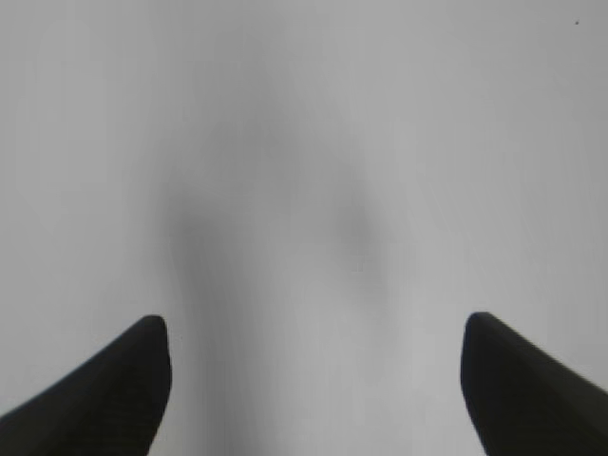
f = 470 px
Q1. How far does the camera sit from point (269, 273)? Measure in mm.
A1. The depth is 292 mm.

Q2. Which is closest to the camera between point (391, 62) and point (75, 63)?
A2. The closer one is point (391, 62).

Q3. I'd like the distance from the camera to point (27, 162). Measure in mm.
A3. It's 334 mm away.

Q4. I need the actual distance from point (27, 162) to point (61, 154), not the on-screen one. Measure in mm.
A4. Roughly 27 mm in a straight line.

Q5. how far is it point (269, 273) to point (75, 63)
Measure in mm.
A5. The distance is about 205 mm.

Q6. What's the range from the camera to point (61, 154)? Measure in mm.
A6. Maybe 329 mm.

